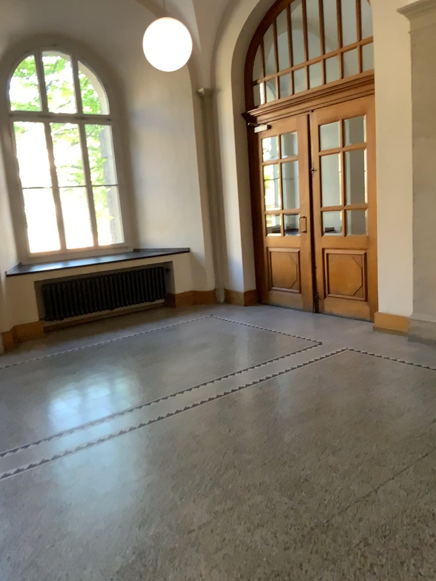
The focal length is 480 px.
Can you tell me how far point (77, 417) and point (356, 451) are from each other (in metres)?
2.10

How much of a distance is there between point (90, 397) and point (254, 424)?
152cm

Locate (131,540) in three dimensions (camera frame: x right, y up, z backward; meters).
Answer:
(-0.41, -1.24, -2.34)

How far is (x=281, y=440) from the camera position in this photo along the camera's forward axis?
319cm

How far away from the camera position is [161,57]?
4746 millimetres

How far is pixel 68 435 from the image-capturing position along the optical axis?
137 inches

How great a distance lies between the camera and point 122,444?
329 cm

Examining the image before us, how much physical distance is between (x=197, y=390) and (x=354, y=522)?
2.04 m

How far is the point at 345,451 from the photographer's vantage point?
117 inches

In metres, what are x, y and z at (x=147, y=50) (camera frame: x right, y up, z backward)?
(-0.68, 2.30, -4.75)

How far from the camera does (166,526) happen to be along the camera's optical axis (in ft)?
7.93

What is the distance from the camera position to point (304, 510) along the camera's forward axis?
2.45 m

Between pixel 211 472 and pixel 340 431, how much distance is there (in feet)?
3.12

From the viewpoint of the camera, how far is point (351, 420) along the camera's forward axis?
340 centimetres

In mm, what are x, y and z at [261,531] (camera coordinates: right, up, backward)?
(213, -1192, -2330)

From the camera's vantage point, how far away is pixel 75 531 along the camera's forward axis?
2.43 m
